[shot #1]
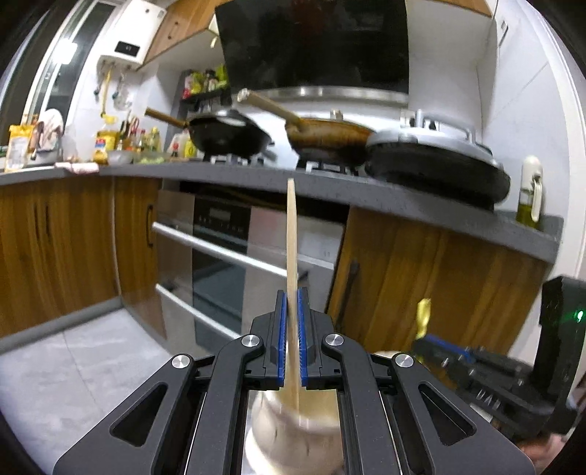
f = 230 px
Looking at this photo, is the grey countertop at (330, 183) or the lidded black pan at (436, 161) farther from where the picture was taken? The grey countertop.
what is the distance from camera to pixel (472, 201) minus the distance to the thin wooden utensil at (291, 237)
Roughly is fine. Depth difference is 0.12 m.
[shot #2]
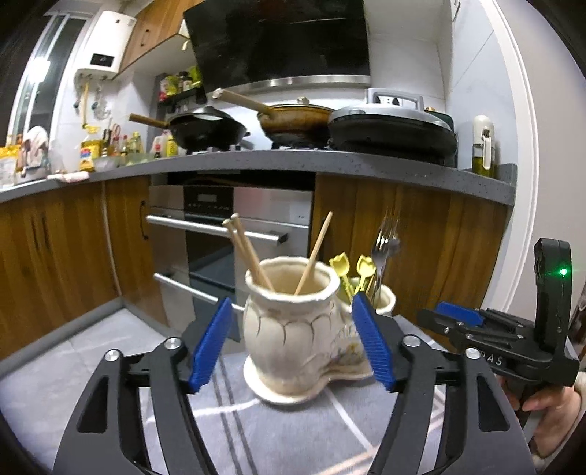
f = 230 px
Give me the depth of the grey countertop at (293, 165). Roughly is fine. I'd say 0.44 m.
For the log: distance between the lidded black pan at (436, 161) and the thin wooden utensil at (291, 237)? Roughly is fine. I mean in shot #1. 0.26 m
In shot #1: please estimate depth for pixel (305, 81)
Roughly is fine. 0.84 m, roughly.
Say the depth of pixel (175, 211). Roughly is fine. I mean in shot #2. Its depth is about 0.64 m.
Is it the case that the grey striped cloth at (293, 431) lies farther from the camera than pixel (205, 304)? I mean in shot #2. no
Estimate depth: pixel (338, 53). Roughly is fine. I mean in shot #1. 0.68 m, roughly.
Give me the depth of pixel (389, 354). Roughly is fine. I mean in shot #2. The depth is 0.07 m.
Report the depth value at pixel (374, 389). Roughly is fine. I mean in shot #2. 0.23 m, roughly.
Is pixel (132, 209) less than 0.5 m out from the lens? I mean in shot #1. no
